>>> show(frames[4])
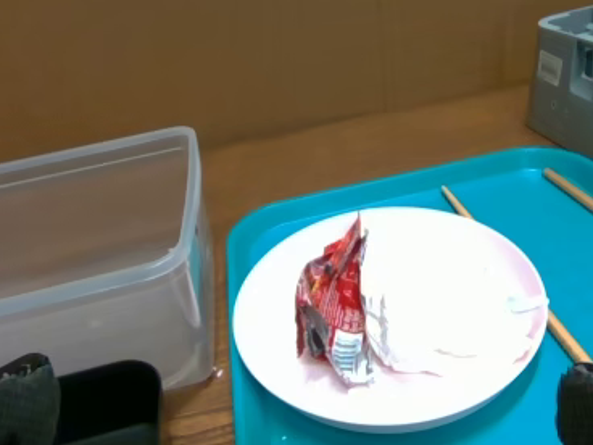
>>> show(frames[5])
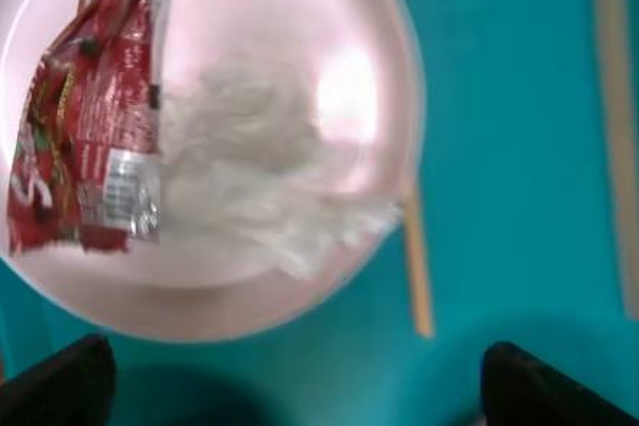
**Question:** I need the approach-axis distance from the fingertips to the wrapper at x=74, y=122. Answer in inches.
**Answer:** 4.1 in

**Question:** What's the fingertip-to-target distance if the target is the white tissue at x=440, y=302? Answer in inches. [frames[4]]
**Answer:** 10.0 in

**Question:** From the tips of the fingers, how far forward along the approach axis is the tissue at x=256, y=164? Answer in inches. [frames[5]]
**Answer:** 4.9 in

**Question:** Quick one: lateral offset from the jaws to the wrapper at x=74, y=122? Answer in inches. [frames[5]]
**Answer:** 3.4 in to the left

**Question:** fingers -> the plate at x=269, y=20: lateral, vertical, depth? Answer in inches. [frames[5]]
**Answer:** 0.5 in to the left, 2.0 in up, 5.6 in forward

